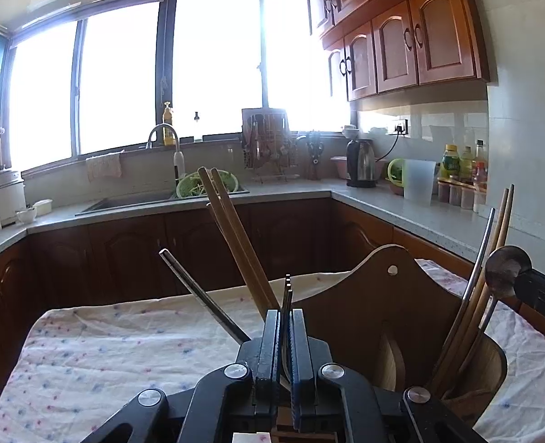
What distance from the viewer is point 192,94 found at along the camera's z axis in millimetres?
1648

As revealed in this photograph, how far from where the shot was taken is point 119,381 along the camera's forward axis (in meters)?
0.26

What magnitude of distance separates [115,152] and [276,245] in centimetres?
124.3

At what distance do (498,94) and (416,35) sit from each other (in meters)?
0.43

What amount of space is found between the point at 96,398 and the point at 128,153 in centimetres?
152.4

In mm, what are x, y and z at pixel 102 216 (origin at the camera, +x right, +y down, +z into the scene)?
(-705, -33, 1009)

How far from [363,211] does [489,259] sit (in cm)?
83.8

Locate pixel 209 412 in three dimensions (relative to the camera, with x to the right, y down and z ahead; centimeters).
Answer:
(-1.6, 4.6, 5.5)

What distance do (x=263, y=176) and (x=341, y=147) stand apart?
0.55 meters

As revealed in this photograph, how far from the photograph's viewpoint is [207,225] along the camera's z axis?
1.13m

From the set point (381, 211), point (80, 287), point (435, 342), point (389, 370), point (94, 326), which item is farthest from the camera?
point (80, 287)

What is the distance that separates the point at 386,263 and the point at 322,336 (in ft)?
0.22

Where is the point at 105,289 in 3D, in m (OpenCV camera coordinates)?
(-0.761, 0.293, 1.083)

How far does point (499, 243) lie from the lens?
144 mm

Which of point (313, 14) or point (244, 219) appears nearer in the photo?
point (244, 219)

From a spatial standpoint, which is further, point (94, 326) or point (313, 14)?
point (313, 14)

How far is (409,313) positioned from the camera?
167 millimetres

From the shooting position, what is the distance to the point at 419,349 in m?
0.17

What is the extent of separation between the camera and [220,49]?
5.329 feet

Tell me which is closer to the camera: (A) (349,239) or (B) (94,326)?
(B) (94,326)

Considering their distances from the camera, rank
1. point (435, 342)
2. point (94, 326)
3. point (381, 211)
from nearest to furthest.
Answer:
point (435, 342) → point (94, 326) → point (381, 211)

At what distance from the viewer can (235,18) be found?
158.5 centimetres

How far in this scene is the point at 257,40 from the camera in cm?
166.0
